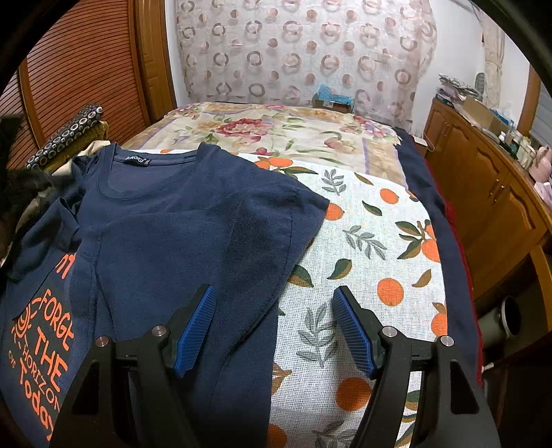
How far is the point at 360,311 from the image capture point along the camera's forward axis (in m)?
0.09

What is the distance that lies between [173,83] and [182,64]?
20.9 centimetres

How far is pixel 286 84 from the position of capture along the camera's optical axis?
1.46 metres

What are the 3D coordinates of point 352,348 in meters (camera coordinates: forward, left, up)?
(0.077, -0.032, -0.048)

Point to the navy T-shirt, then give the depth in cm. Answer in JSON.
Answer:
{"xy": [179, 220], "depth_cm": 14.0}

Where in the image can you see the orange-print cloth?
(372,241)

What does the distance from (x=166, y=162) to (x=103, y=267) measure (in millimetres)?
127

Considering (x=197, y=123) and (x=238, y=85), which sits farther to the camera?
(x=238, y=85)

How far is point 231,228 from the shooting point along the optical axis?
13.7 cm

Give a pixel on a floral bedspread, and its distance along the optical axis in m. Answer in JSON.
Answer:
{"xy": [276, 131], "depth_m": 0.806}

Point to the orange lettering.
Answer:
(44, 345)

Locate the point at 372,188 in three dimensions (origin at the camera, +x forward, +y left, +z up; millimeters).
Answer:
(169, -84, 40)

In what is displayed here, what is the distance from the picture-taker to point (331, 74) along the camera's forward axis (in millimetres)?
1308

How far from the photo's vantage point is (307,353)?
9.5cm

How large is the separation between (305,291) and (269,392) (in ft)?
0.19

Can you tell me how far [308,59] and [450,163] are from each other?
4.321 feet

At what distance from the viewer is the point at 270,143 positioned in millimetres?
730

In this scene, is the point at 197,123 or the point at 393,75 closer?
the point at 197,123

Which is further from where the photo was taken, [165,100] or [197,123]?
[165,100]

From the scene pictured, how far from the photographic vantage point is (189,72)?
145.3 cm

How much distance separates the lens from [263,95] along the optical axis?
157.0cm
